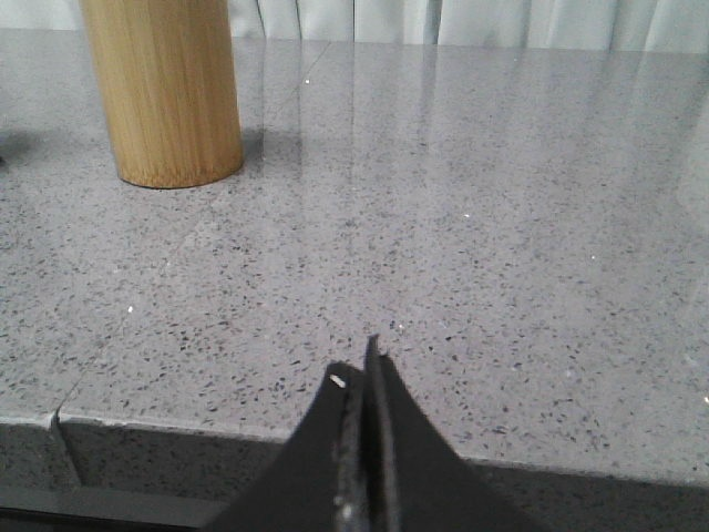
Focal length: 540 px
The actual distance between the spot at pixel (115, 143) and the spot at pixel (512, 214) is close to 24.0 cm.
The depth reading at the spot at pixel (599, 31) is 68.3 cm.
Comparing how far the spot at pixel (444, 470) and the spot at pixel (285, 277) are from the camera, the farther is the spot at pixel (285, 277).
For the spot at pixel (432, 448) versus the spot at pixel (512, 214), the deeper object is the spot at pixel (512, 214).
